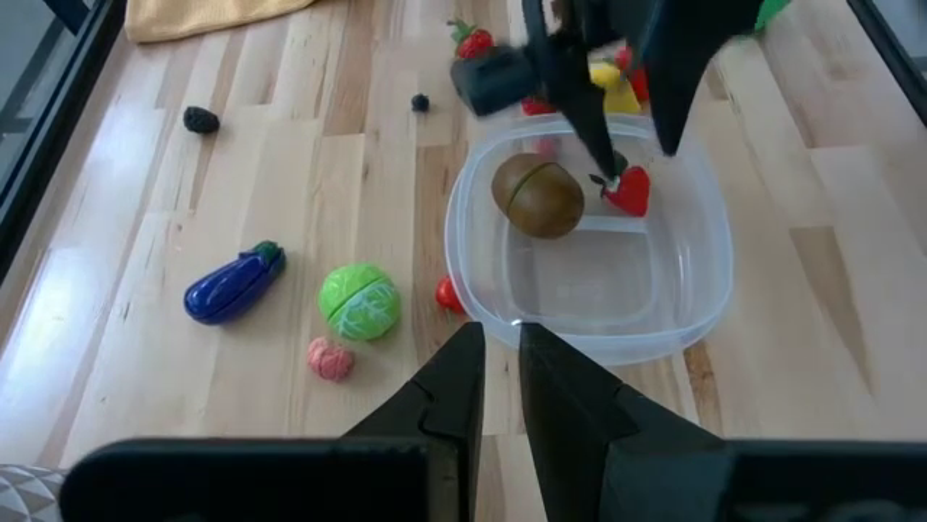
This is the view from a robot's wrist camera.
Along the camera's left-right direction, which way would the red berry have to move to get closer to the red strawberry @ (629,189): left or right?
right
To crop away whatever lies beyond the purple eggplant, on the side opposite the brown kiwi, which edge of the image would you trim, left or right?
left
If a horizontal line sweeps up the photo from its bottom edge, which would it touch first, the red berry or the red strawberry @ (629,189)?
the red berry
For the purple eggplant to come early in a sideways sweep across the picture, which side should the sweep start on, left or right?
left
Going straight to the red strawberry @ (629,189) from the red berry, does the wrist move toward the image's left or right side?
right
